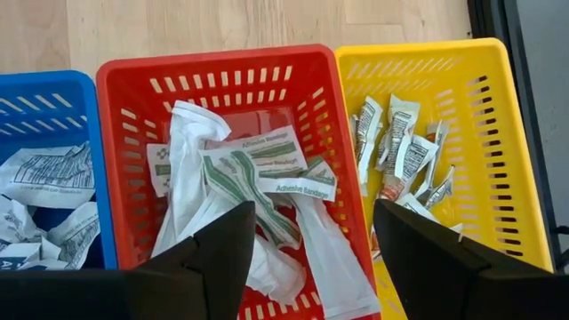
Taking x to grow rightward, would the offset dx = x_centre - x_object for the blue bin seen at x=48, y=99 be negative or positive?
positive
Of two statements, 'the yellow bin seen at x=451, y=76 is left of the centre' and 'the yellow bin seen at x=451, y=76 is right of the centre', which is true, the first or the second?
the second
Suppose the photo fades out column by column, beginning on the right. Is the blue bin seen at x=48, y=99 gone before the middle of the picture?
no
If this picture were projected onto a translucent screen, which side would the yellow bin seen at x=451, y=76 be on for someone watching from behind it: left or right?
left
